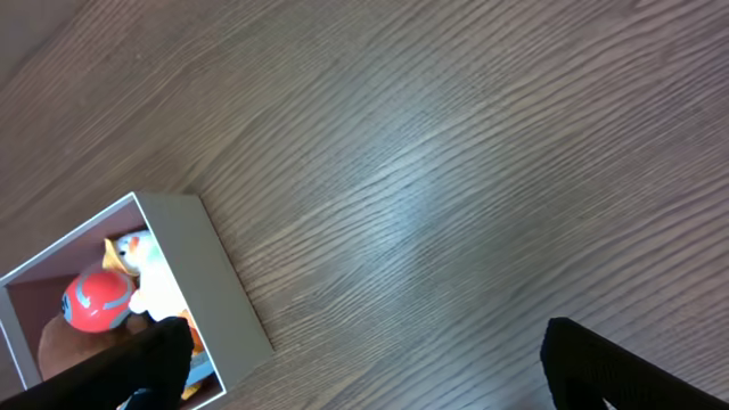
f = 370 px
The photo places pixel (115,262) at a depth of 368 mm.
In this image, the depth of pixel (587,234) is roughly 328 mm.
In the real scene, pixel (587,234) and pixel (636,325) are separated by 88 mm, point to point.
